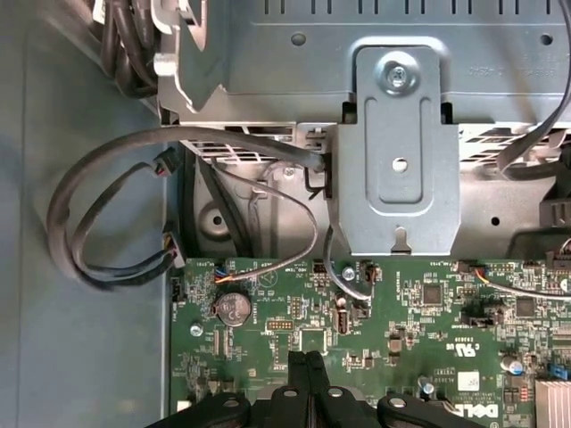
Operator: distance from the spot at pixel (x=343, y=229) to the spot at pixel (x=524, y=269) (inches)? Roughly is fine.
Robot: 6
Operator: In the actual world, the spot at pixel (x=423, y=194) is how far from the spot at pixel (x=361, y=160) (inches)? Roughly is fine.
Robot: 1
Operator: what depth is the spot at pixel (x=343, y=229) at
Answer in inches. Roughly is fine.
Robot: 5
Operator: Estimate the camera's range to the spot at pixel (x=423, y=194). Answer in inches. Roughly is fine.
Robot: 5
